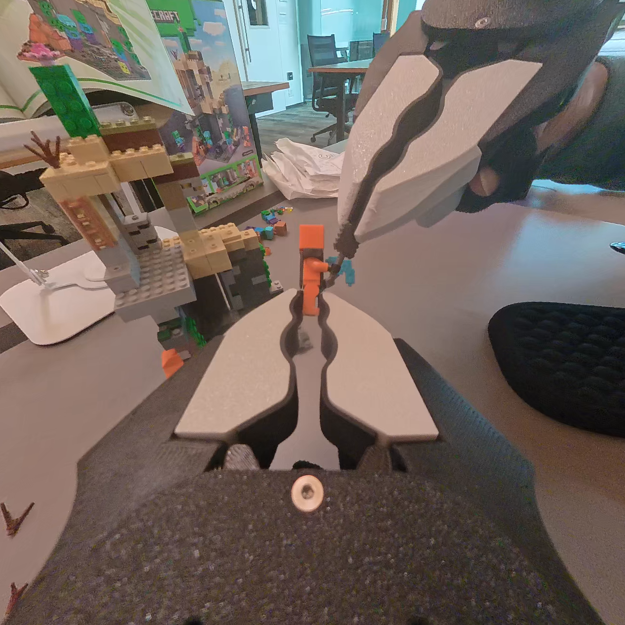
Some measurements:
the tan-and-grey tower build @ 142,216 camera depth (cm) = 20
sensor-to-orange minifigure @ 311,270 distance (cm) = 12
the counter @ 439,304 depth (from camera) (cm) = 29
